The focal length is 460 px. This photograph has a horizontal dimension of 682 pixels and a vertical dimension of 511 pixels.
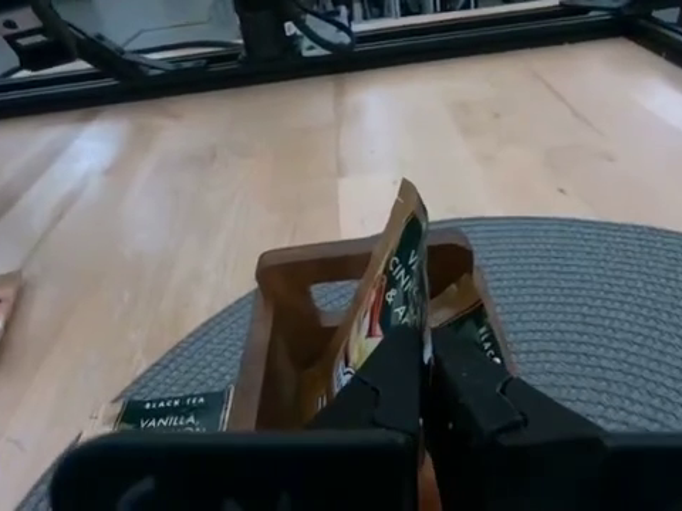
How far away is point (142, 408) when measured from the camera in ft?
0.616

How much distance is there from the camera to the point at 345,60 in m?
0.459

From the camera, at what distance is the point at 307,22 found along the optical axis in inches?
18.75

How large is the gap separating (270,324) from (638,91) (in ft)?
1.184

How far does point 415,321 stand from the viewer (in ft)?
0.344

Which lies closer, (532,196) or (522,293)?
(522,293)

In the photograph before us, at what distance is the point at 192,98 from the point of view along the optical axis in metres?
0.471

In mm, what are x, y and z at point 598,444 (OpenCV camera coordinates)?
(21, 15, 35)

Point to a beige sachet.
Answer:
(385, 290)

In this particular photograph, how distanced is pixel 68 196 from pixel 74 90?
0.197m

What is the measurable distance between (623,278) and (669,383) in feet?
0.186

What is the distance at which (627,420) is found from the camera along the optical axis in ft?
0.495

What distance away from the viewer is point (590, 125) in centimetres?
31.9

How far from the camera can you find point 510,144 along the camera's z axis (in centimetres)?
31.5

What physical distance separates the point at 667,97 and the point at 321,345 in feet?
1.134

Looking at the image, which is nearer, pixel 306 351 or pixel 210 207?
pixel 306 351

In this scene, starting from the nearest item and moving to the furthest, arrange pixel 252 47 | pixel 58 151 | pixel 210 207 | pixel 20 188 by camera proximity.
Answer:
1. pixel 210 207
2. pixel 20 188
3. pixel 58 151
4. pixel 252 47

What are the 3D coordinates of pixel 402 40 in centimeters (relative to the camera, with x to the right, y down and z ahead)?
(6.3, -21.9, 46.6)
